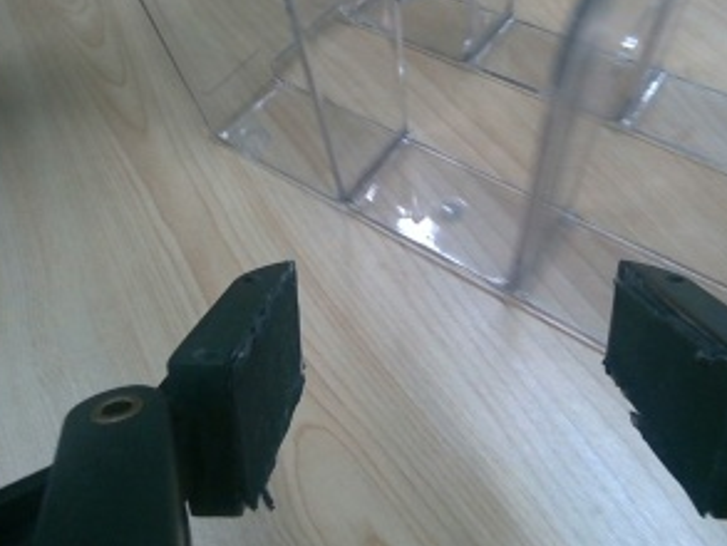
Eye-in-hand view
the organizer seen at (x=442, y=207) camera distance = 22.5 cm
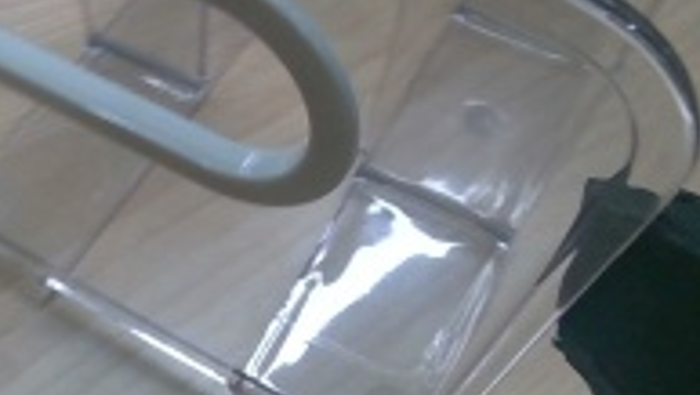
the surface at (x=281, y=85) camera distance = 25.0 cm
